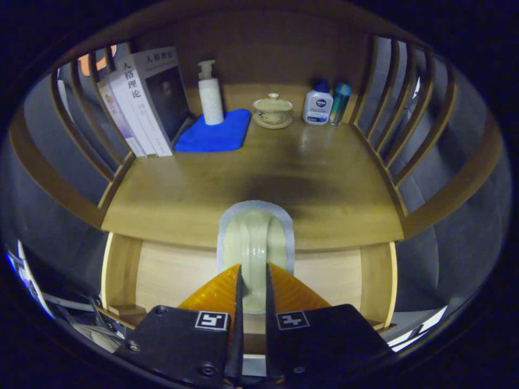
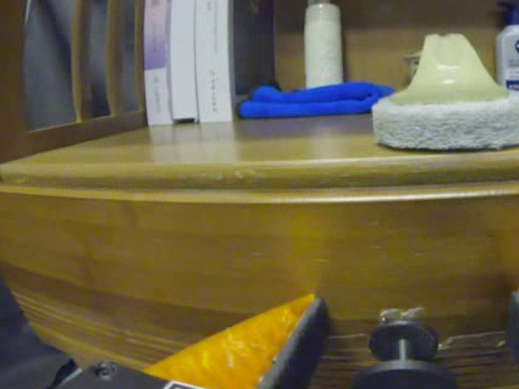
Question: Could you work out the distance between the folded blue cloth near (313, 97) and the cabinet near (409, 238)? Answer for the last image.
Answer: 25.4 centimeters

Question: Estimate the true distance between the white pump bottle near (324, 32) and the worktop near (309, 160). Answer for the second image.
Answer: 33.5 centimeters

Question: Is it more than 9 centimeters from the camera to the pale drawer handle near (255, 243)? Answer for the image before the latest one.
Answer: yes

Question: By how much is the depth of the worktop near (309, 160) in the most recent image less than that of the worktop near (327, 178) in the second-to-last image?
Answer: 12.0 centimeters

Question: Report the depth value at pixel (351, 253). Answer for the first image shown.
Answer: 30.3 centimeters

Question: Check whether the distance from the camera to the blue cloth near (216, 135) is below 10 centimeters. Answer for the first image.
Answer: no

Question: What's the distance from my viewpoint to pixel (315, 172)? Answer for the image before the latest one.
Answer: 28.9 centimeters

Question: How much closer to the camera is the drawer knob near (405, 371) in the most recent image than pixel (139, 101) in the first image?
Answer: 8.2 centimeters

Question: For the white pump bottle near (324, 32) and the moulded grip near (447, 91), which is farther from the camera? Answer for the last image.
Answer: the white pump bottle

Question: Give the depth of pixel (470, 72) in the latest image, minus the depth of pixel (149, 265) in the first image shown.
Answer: -14.9 centimeters

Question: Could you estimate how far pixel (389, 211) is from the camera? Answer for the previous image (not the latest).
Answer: 23.5 centimeters

